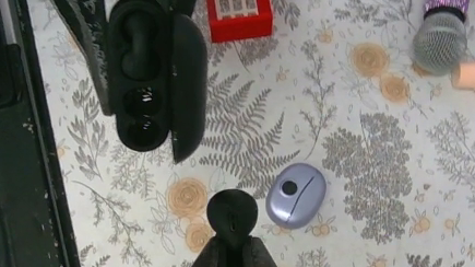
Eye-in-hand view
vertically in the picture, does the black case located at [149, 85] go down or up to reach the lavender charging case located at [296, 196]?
Down.
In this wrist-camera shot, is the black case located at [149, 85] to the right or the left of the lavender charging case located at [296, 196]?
Left.
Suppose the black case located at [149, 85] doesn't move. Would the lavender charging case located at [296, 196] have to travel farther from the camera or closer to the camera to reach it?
Closer.
